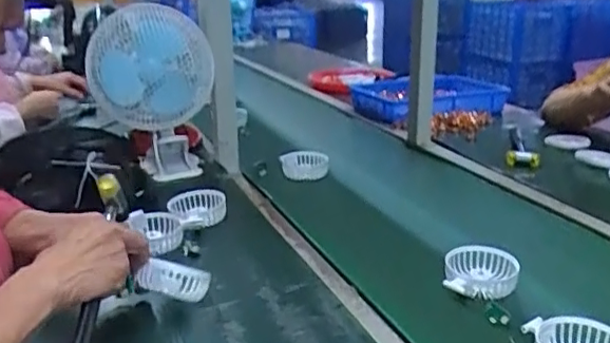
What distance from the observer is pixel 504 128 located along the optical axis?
4.614 ft

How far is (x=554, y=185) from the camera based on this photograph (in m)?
1.187

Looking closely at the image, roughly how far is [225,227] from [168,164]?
300mm

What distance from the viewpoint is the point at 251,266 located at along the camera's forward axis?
781mm

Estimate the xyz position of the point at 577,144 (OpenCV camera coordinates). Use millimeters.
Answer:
(556, -56, 1229)

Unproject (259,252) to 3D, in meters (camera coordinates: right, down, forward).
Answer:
(-0.062, 0.110, 0.818)

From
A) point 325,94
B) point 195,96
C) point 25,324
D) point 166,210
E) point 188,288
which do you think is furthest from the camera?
point 325,94

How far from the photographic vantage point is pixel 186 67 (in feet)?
3.374

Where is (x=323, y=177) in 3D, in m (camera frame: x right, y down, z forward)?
(0.035, 0.012, 1.130)

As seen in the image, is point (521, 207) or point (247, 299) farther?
point (521, 207)

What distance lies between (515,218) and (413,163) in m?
0.277

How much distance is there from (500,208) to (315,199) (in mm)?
350

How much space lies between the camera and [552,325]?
0.640 m

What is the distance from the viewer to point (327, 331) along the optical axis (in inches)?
26.17

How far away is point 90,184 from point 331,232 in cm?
52.3

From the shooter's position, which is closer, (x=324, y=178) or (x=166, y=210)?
(x=166, y=210)

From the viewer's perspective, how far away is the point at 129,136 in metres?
1.154

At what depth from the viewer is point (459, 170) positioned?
1.201 m

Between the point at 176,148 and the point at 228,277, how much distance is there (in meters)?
0.413

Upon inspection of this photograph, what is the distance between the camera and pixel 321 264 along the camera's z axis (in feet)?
2.614

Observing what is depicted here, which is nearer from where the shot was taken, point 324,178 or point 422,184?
point 324,178

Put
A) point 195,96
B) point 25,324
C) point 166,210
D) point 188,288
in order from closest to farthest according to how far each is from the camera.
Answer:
point 25,324 → point 188,288 → point 166,210 → point 195,96

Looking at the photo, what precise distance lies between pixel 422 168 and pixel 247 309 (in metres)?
0.671
